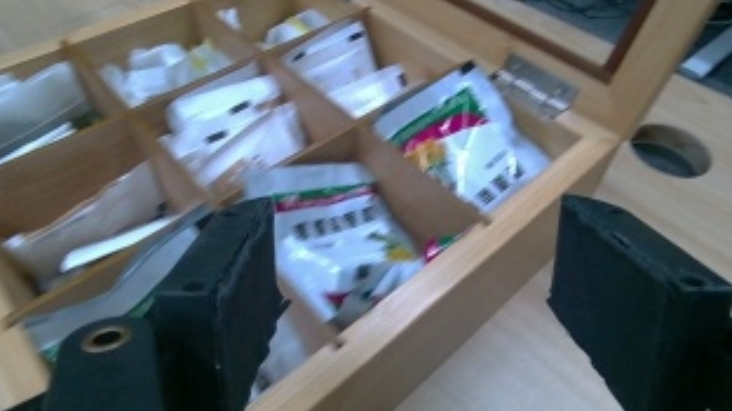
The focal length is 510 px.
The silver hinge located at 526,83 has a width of 1.8 cm.
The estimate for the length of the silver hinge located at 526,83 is 3.6 cm.
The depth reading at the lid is 24.7 cm.
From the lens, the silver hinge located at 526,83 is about 23.8 cm away.
